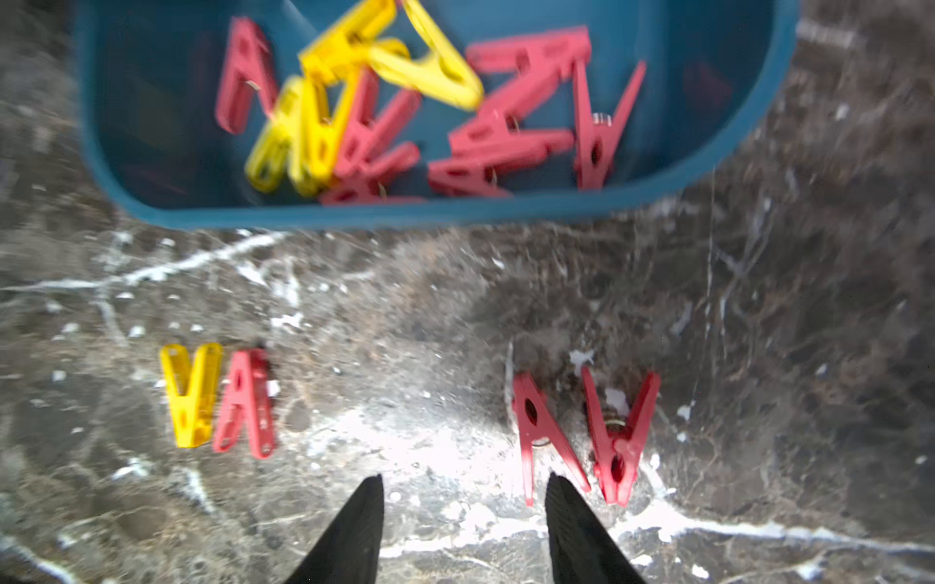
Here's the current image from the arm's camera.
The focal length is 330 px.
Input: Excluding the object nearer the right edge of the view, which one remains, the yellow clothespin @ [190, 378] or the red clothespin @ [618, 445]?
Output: The yellow clothespin
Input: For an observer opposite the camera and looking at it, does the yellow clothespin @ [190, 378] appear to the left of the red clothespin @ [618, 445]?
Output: No
